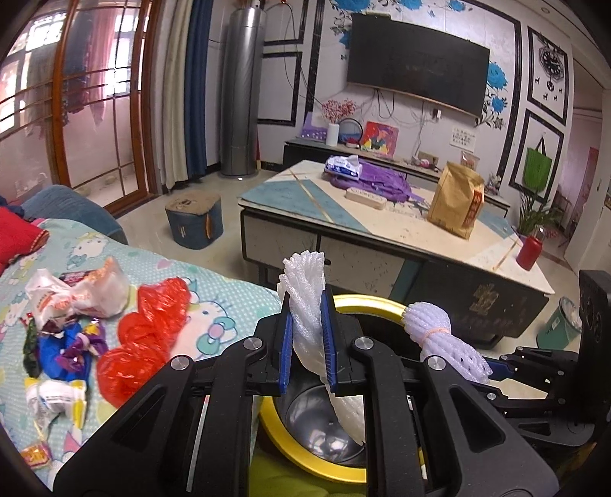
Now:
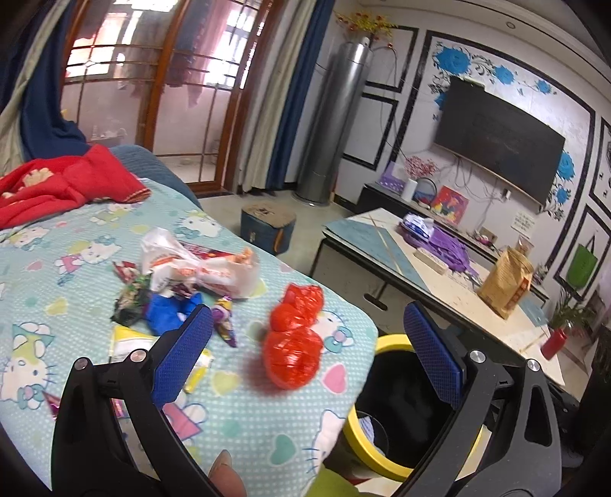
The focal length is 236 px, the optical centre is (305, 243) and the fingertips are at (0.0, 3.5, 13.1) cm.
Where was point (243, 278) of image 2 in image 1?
[98, 295]
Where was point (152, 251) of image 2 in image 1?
[34, 296]
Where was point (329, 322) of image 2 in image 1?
[205, 315]
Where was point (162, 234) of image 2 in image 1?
[43, 275]
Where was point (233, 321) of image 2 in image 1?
[108, 343]
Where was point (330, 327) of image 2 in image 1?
[205, 322]
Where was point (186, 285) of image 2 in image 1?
[60, 320]
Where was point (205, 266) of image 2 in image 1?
[74, 293]
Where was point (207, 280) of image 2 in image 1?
[79, 306]
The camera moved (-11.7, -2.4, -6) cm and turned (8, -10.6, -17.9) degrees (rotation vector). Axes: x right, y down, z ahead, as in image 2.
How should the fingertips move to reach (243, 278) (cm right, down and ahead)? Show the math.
In image 1: (98, 295)
Lens distortion: too large to triangulate
Depth by eye ≈ 25.9 cm
Right of the camera ≈ -7.0 cm
Down from the camera ≈ 3.9 cm
Offset = (right, down, depth) - fingertips = (-7.0, 3.9, 25.9) - (0.0, 3.5, 13.1) = (-7.0, 0.4, 12.8) cm
Between the fingers? no
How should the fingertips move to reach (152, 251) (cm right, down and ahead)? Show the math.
In image 1: (34, 296)
Lens distortion: too large to triangulate
Depth by eye ≈ 24.2 cm
Right of the camera ≈ -18.4 cm
Down from the camera ≈ 1.0 cm
Offset = (right, down, depth) - fingertips = (-18.4, 1.0, 24.2) - (0.0, 3.5, 13.1) = (-18.4, -2.5, 11.1) cm
Between the fingers? no
